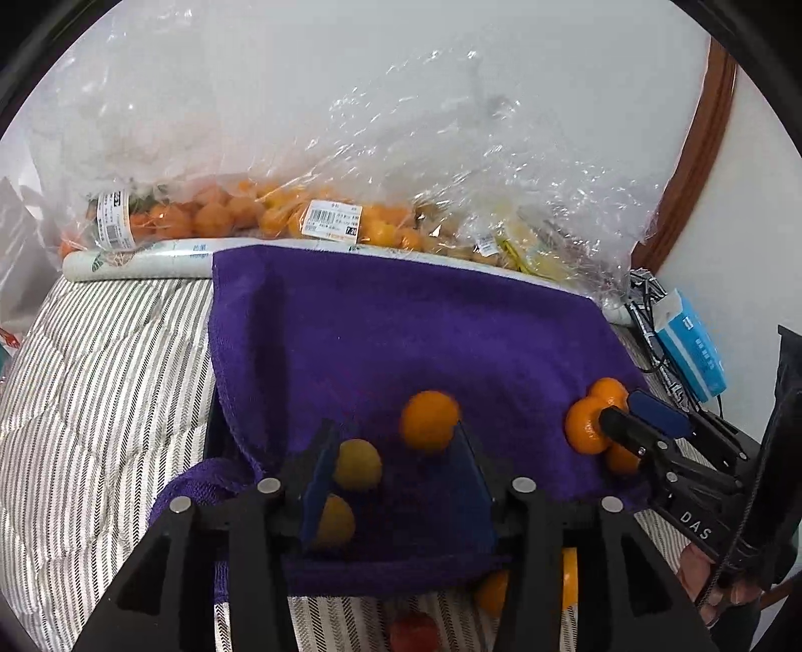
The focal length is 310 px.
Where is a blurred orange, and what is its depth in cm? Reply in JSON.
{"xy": [430, 420], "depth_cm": 14.8}
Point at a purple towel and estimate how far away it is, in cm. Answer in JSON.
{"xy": [401, 331], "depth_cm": 22.6}
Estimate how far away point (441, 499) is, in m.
0.15
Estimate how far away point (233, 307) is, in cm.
16.0
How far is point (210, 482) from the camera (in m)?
0.10
